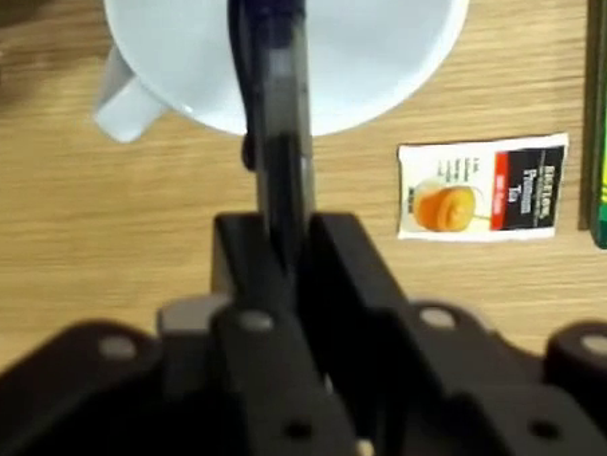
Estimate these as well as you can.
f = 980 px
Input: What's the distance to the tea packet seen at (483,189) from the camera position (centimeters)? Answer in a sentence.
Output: The tea packet seen at (483,189) appears at a camera distance of 43.1 cm.
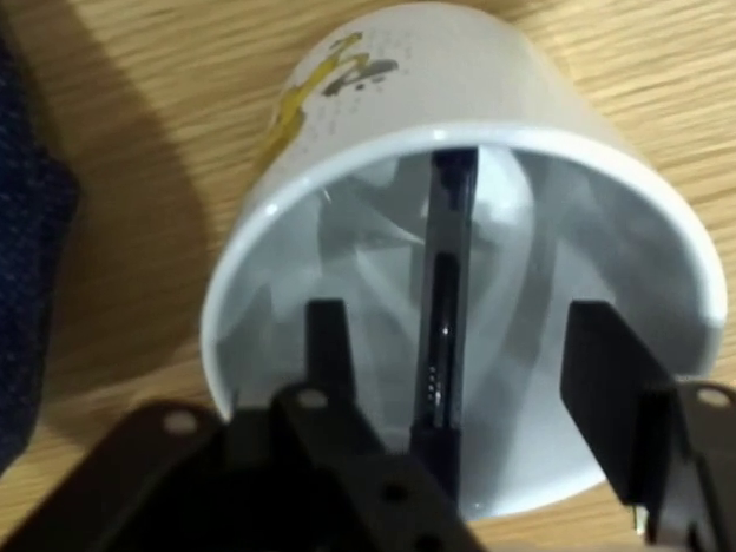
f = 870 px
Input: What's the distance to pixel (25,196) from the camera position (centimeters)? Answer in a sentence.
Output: Pixel (25,196) appears at a camera distance of 18.8 cm.
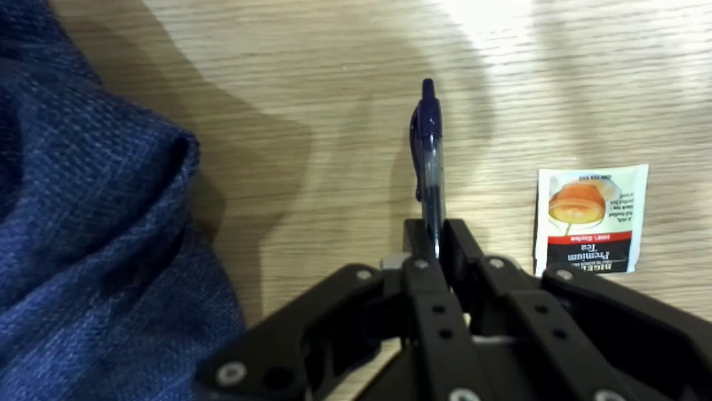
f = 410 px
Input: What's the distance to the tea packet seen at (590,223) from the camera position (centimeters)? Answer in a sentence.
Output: The tea packet seen at (590,223) appears at a camera distance of 22.6 cm.
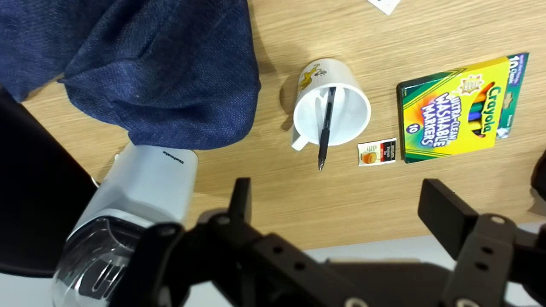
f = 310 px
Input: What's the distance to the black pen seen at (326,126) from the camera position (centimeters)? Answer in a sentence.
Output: The black pen seen at (326,126) appears at a camera distance of 38.9 cm.
